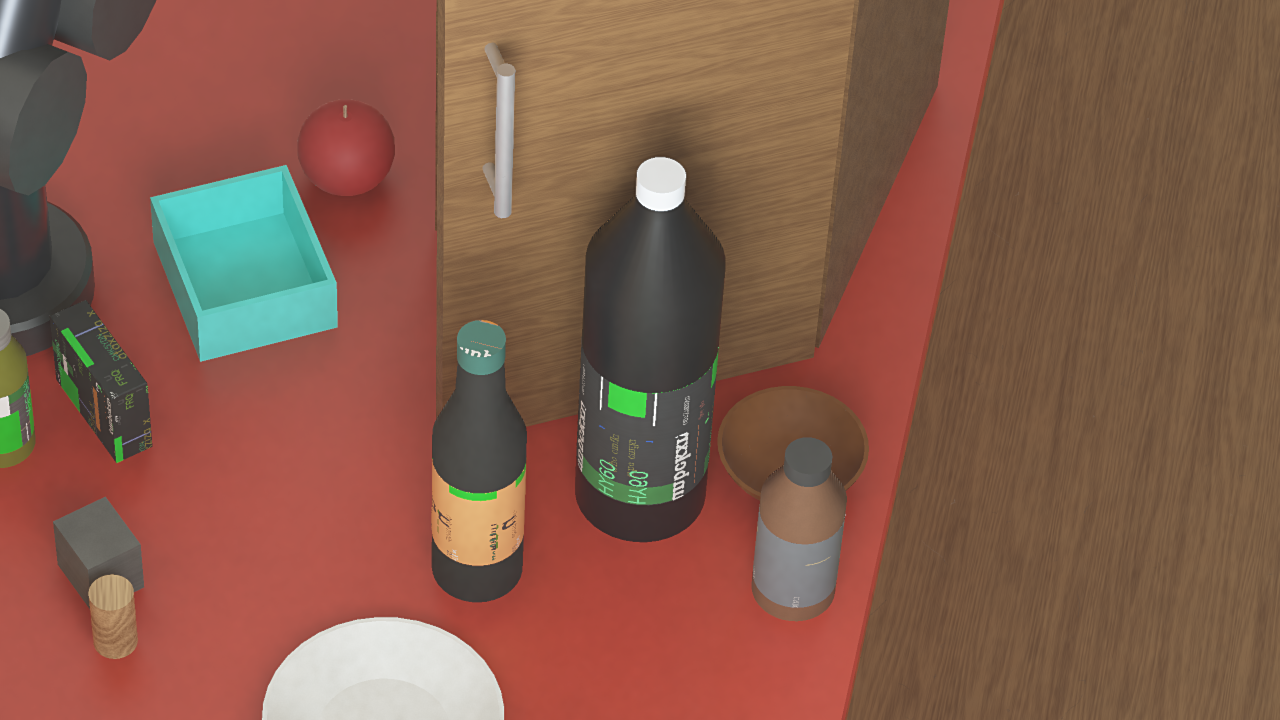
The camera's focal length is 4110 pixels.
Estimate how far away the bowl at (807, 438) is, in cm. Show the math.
Physical span ≈ 10.0 cm
Edge pixels: (718, 448), (865, 433)
Span in pixels = √((865 - 718)² + (448 - 433)²) = 148 px
Distance from the camera = focal length × physical span / span in pixels = 4110 × 10.0 / 148 = 277.7 cm
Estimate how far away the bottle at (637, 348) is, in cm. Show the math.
Physical span ≈ 8.6 cm
Edge pixels: (581, 346), (717, 352)
Span in pixels = √((717 - 581)² + (352 - 346)²) = 136 px
Distance from the camera = focal length × physical span / span in pixels = 4110 × 8.6 / 136 = 259.9 cm
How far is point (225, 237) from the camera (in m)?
2.877
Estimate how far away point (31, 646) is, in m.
2.648
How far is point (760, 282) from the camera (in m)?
2.746
